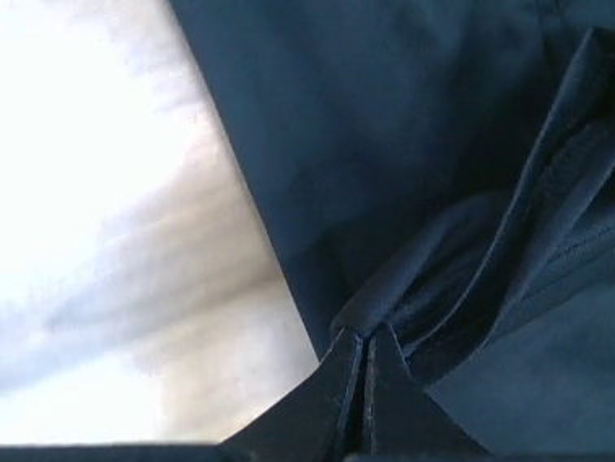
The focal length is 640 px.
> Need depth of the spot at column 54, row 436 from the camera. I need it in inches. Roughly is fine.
~8 in
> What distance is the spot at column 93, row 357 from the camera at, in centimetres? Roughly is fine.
~19 cm
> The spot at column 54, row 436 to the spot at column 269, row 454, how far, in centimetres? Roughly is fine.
~14 cm
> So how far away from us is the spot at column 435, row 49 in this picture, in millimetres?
~191 mm
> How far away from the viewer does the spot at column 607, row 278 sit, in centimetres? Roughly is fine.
~21 cm
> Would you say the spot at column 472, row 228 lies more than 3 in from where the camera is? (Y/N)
Y
